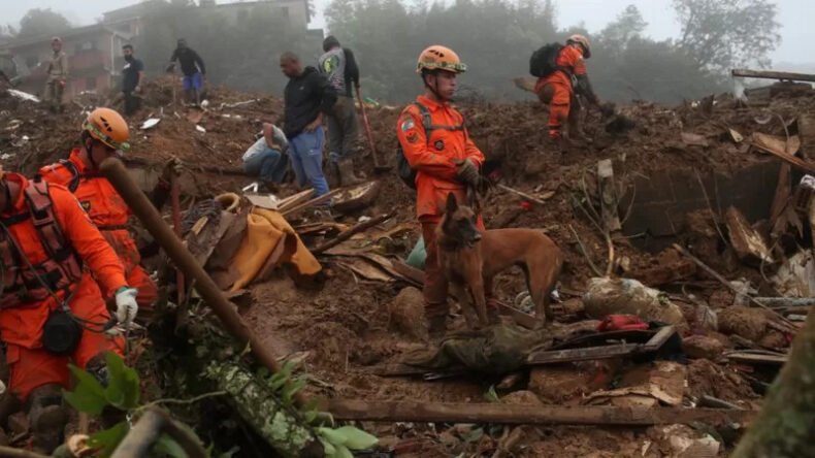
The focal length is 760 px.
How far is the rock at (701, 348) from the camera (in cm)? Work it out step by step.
Edge pixels: (682, 345), (725, 347)
Real size ≈ 31.6 cm
Size in the image = sqrt((725 - 682)^2 + (347 - 345)^2) = 43 px
Distance = focal length * real size / size in the image = 760 * 31.6 / 43 = 558.5 cm
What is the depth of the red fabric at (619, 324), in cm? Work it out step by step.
Edge pixels: (597, 326), (649, 325)
Real size ≈ 37.0 cm
Size in the image = sqrt((649 - 597)^2 + (326 - 325)^2) = 52 px
Distance = focal length * real size / size in the image = 760 * 37.0 / 52 = 540.8 cm
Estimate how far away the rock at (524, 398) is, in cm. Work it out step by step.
Edge pixels: (500, 399), (542, 401)
Real size ≈ 27.2 cm
Size in the image = sqrt((542 - 500)^2 + (401 - 399)^2) = 42 px
Distance = focal length * real size / size in the image = 760 * 27.2 / 42 = 492.2 cm
